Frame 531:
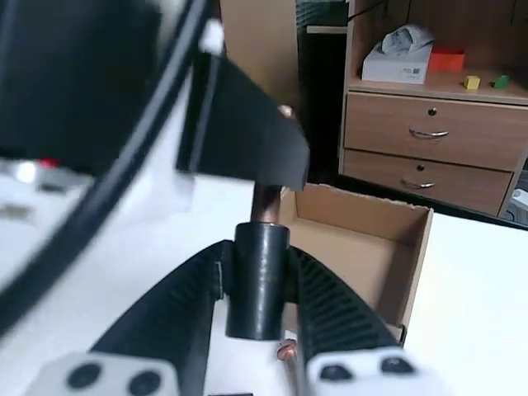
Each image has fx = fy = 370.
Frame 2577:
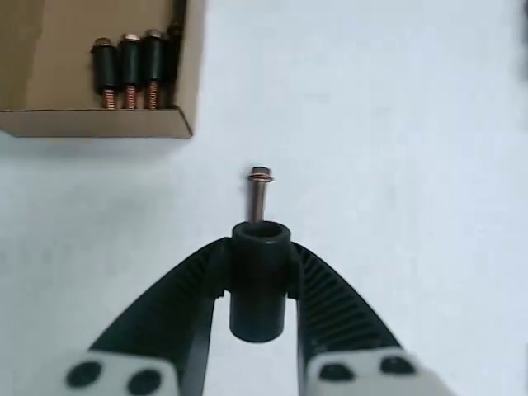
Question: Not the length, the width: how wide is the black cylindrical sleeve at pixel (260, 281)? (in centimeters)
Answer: 1.9 centimeters

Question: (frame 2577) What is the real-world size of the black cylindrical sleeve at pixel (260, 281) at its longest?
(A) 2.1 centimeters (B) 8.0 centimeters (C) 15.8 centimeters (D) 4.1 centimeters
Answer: D

